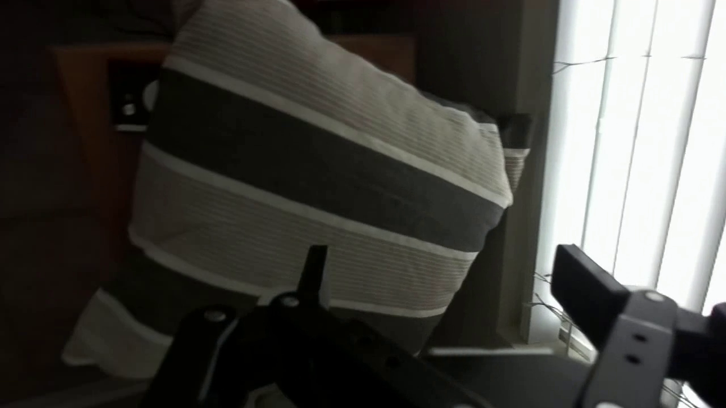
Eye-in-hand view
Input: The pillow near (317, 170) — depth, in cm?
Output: About 36.0 centimeters
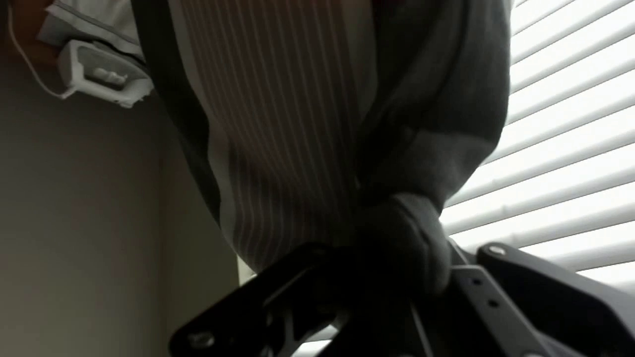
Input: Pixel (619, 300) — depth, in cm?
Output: About 9.7 centimeters
